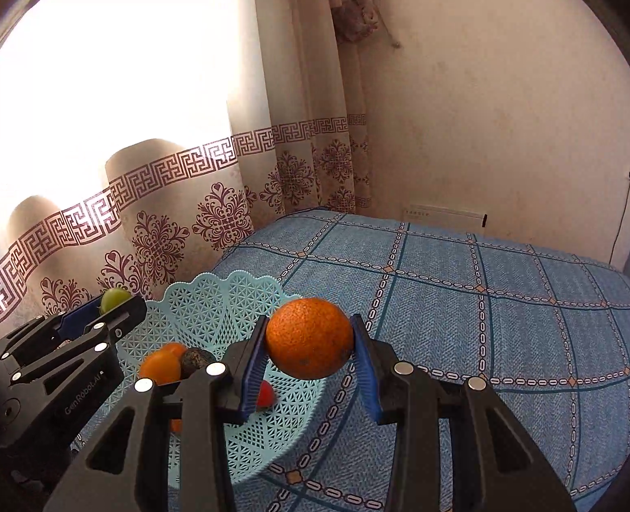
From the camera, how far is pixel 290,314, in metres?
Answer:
0.101 metres
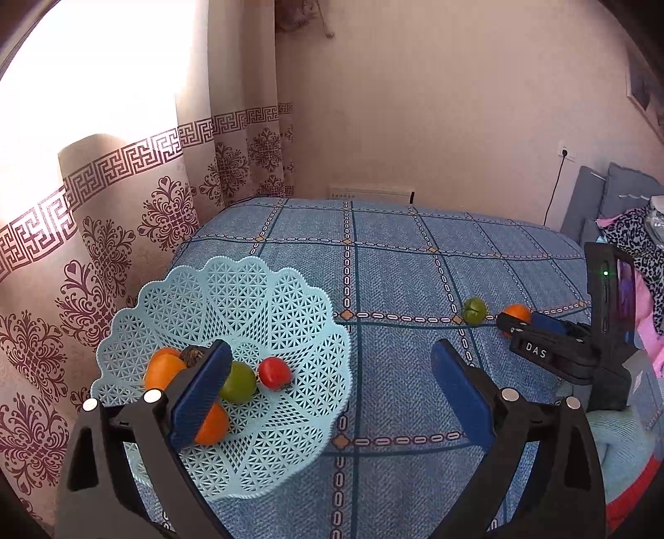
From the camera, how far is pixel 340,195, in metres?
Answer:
1.197 metres
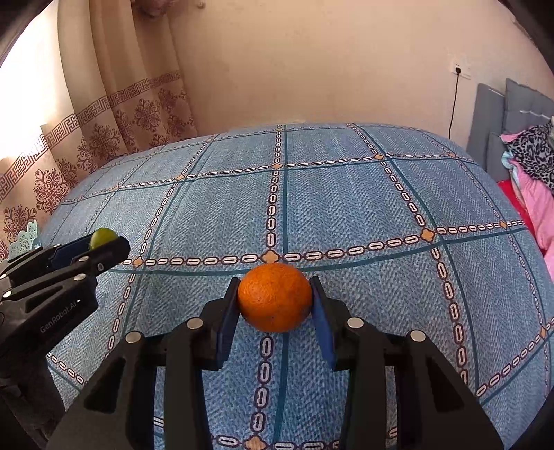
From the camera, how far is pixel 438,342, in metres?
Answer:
0.089 metres
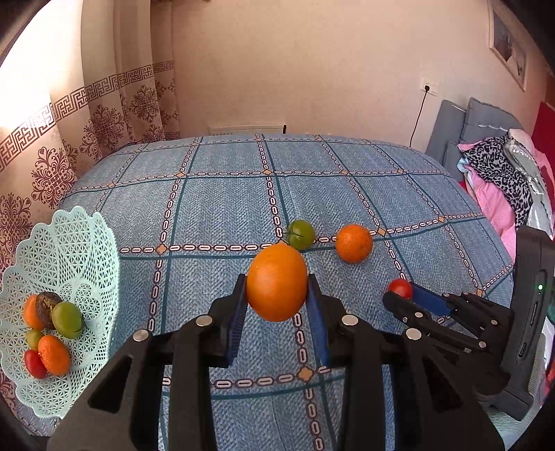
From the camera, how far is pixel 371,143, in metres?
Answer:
0.433 metres
